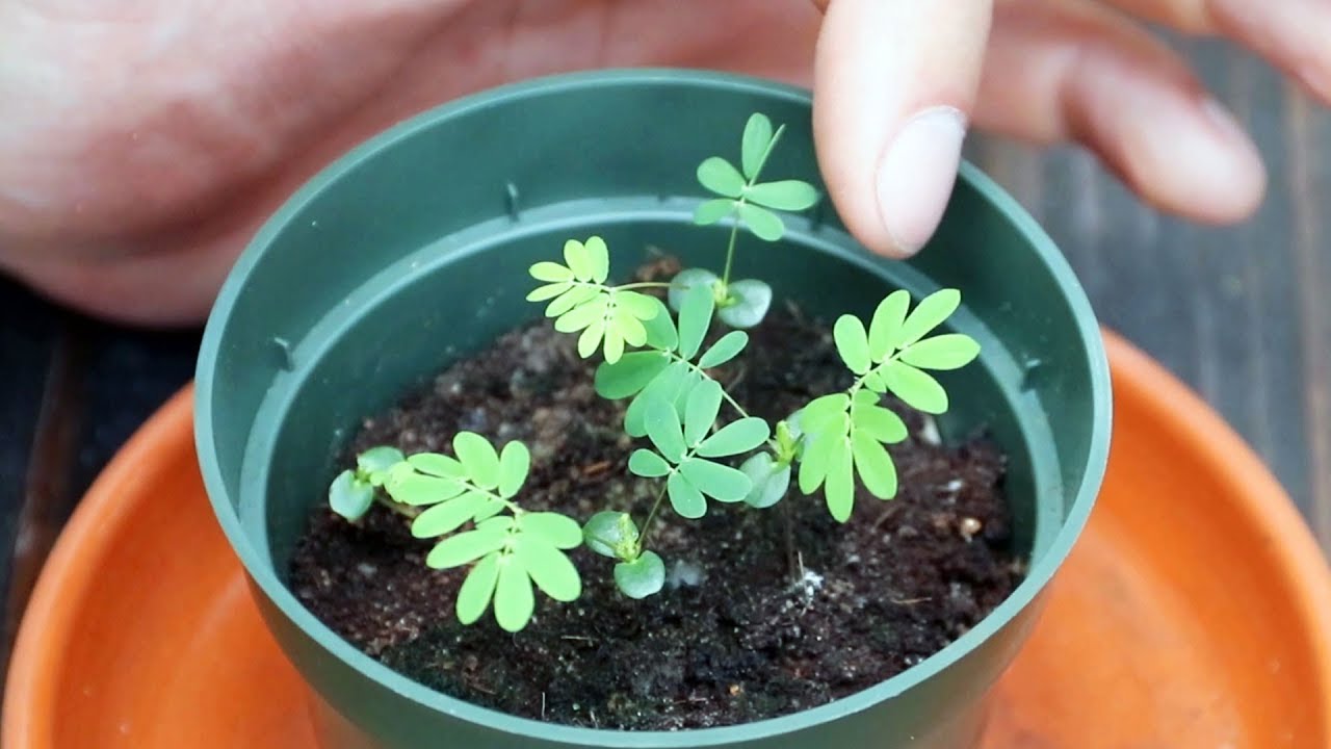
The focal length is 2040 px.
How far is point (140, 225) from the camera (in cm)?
30.9
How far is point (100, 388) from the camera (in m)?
0.335
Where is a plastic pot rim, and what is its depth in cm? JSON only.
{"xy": [600, 734], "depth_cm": 20.0}
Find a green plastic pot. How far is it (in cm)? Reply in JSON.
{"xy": [469, 264], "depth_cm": 26.2}
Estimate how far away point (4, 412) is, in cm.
33.0
